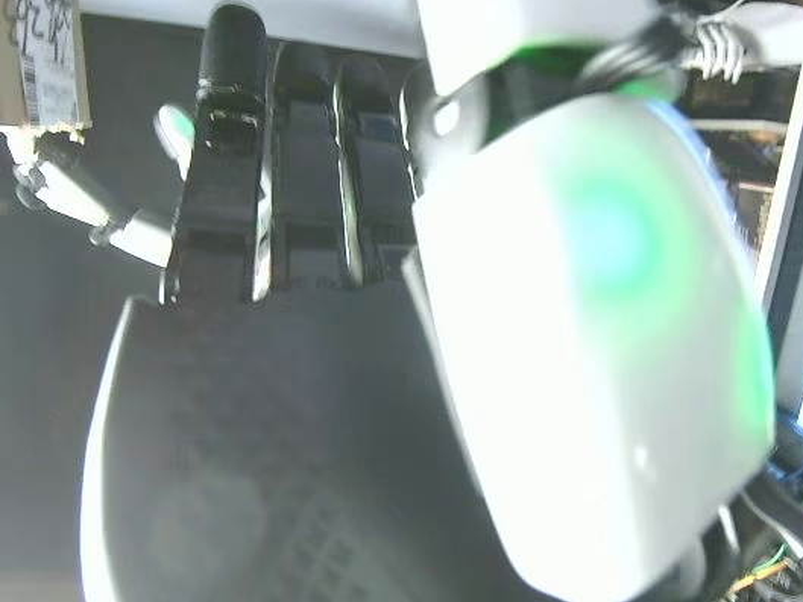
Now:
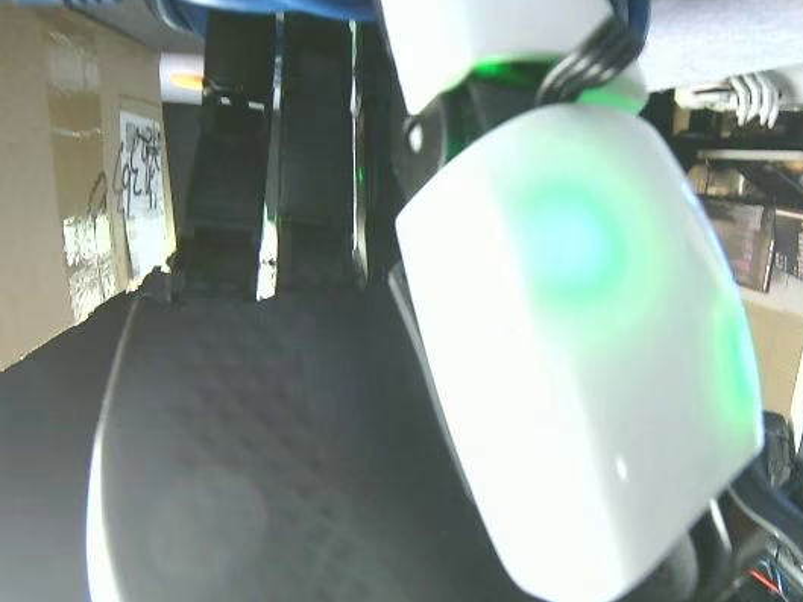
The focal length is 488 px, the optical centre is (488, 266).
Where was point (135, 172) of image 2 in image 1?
[36, 10]
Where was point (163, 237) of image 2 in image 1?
[73, 102]
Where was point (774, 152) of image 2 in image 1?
[740, 121]
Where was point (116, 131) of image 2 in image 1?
out of view
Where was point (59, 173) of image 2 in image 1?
out of view
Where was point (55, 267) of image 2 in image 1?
out of view
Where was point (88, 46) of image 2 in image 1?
out of view
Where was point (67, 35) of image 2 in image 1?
out of view
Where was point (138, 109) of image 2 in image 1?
out of view
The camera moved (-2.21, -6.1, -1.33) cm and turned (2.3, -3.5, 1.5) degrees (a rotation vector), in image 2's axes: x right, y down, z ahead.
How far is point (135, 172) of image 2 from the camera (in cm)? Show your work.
In image 1: (36, 10)
Lens distortion: too large to triangulate
Depth by eye ≈ 25.8 cm
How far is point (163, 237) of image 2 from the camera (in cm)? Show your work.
In image 1: (73, 102)
Lens distortion: too large to triangulate
Depth by eye ≈ 29.6 cm
